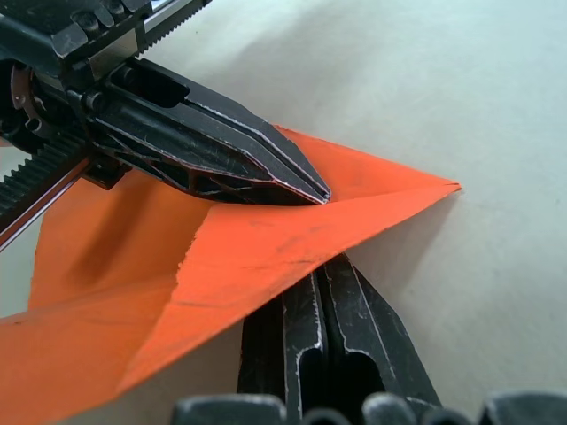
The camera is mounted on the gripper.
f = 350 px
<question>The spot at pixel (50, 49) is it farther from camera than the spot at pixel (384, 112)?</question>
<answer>No.</answer>
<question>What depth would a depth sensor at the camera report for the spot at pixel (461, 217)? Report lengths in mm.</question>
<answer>Roughly 95 millimetres.</answer>
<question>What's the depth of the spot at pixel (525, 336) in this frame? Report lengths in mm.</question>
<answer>77 millimetres or so.</answer>
